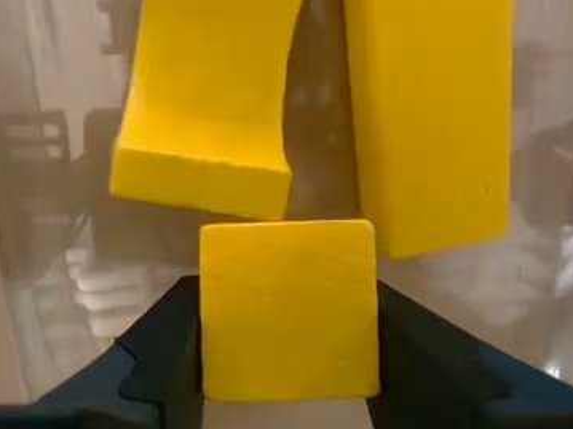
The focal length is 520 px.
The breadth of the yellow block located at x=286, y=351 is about 3.0 cm.
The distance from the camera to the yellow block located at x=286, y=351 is 8.7 cm.
